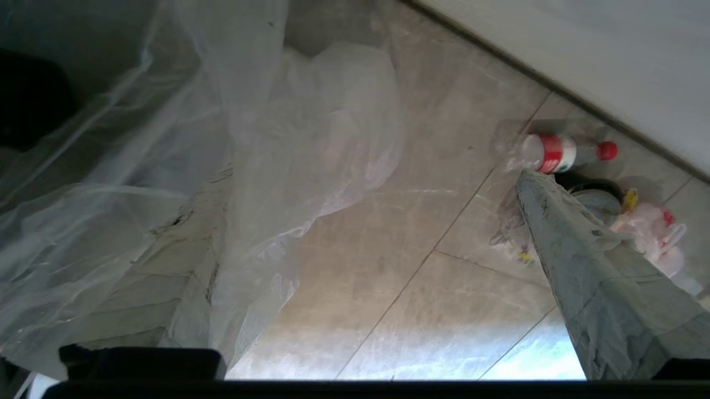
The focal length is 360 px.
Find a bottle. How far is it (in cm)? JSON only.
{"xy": [548, 153], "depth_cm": 59.9}
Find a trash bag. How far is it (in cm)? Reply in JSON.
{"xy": [220, 104], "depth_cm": 49.1}
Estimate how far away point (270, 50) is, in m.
0.455
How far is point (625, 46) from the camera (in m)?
0.538
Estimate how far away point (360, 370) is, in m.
0.909
